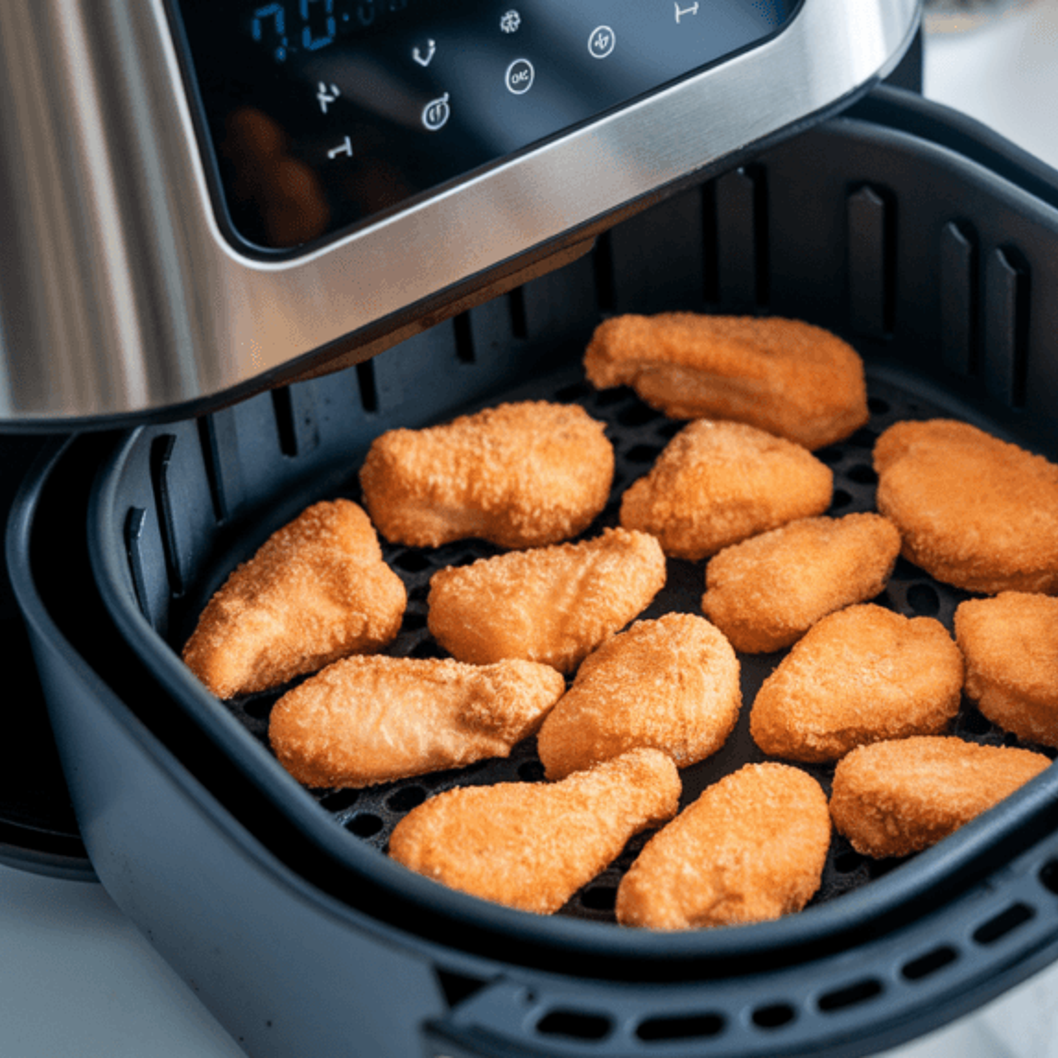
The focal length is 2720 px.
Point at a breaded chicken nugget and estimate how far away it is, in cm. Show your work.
Position in the image: (408, 717)
Opposite edges: (271, 740), (563, 690)
Span in pixels = sqrt((563 - 271)^2 + (740 - 690)^2) = 296 px
Real span: about 5.7 cm
Distance from the camera = focal length * real span / span in pixels = 2720 * 5.7 / 296 = 52.4 cm
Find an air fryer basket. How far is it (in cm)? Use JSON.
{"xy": [821, 264], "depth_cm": 62.3}
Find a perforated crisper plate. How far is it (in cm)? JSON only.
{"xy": [681, 596], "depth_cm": 57.4}
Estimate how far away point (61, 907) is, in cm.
54.6
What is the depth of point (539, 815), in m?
0.502
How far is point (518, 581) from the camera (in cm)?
55.7
